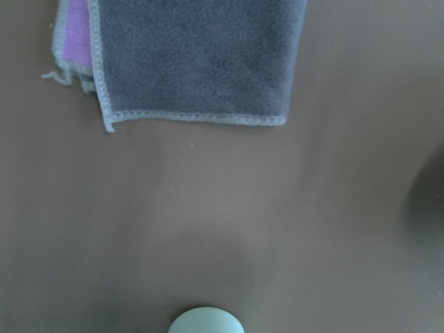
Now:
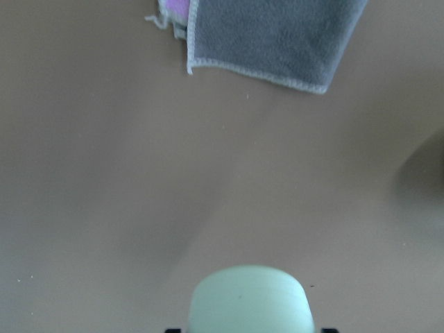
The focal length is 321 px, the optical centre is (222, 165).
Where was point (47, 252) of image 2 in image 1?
out of view
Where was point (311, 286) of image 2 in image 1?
out of view
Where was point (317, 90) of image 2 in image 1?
[273, 122]
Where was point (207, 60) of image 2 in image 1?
[131, 111]
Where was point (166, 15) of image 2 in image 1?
[66, 68]
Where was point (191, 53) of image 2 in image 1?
[106, 107]
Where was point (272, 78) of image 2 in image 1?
[214, 118]
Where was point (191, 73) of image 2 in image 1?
[112, 131]
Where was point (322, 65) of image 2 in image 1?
[271, 91]
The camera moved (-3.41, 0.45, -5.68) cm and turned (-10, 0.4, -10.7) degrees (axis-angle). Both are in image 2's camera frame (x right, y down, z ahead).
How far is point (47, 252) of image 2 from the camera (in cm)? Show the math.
Match in image 1: out of view, so can't triangulate
Estimated depth ≈ 33.9 cm
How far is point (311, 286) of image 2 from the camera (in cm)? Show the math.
Match in image 1: out of view, so can't triangulate
Estimated depth ≈ 34.8 cm
